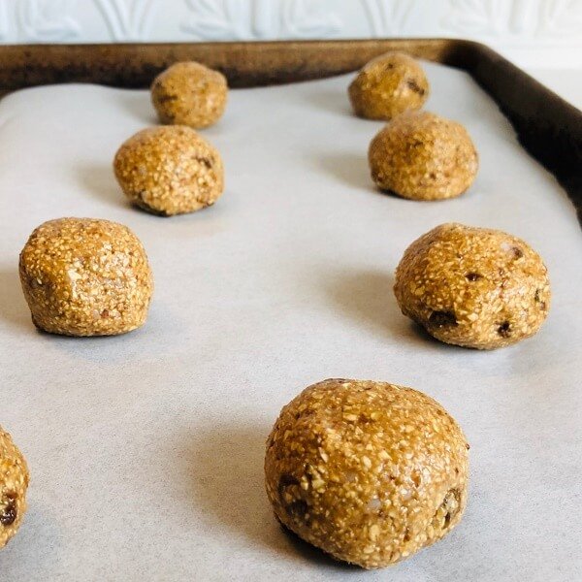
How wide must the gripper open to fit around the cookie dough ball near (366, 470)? approx. 4.1 centimeters
